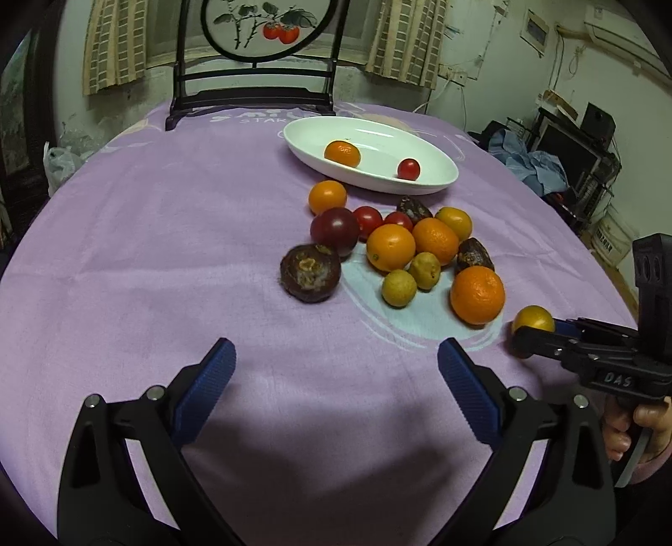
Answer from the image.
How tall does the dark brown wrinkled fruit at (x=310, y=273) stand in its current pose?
The dark brown wrinkled fruit at (x=310, y=273) stands 20 millimeters high.

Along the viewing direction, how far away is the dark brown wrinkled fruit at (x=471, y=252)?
The camera is separated from the dark brown wrinkled fruit at (x=471, y=252) by 201 millimeters.

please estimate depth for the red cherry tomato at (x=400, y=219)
The z-distance from the camera to the red cherry tomato at (x=400, y=219) is 224 millimeters.

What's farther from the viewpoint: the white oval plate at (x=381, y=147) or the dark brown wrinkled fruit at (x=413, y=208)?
Between the white oval plate at (x=381, y=147) and the dark brown wrinkled fruit at (x=413, y=208), the object deeper in the scene is the white oval plate.

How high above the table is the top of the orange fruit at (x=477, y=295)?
Measured up from the table, the highest point of the orange fruit at (x=477, y=295) is at 34 millimeters.

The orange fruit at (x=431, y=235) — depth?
The camera sees the orange fruit at (x=431, y=235) at a depth of 203 millimeters.

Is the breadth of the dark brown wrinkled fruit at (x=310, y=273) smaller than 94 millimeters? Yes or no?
Yes.

